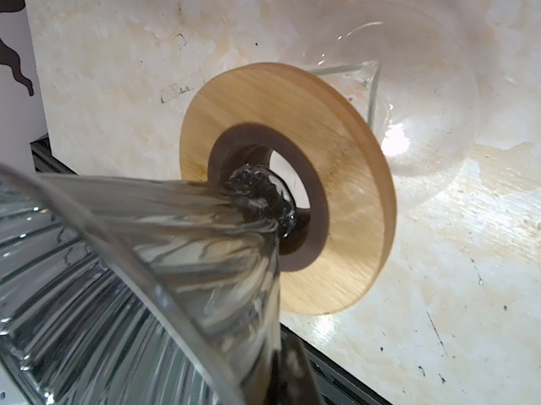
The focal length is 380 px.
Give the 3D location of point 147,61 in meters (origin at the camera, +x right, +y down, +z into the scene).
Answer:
(-0.119, -0.129, 0.352)

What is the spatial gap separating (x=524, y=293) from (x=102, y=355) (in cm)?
22.7

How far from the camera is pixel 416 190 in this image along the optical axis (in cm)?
24.6

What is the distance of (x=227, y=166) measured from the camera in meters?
0.16

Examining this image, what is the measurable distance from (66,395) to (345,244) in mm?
104

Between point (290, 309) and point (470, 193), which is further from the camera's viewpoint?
point (470, 193)

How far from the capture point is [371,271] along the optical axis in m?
0.14

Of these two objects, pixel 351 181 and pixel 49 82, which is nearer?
pixel 351 181

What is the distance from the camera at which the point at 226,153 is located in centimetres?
15.8

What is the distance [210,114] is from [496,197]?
169 mm

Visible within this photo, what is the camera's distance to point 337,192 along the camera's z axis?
13.0 centimetres

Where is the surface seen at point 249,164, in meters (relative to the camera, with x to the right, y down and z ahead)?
(-0.009, -0.016, 0.159)

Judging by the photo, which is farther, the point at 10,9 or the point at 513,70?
the point at 10,9

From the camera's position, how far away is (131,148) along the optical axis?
431mm

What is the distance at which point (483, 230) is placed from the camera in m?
0.23

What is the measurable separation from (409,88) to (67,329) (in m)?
0.20

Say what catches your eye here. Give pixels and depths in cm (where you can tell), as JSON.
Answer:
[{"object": "glass carafe", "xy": [417, 102]}, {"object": "clear ribbed glass dripper", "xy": [106, 289]}, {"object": "wooden collar", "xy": [328, 172], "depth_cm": 12.9}]

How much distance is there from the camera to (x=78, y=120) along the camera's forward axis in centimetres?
48.0
